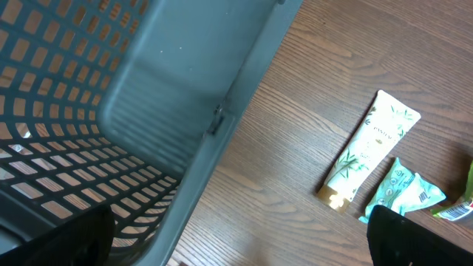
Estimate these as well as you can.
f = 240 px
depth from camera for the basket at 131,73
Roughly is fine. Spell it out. Eighteen inches.
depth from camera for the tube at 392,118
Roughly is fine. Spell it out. Fifteen inches.
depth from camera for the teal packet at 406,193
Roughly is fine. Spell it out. Fourteen inches.
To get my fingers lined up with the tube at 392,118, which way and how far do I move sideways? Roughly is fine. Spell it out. Ten inches to the right.
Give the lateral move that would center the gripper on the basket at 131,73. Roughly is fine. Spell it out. Eight inches to the left.
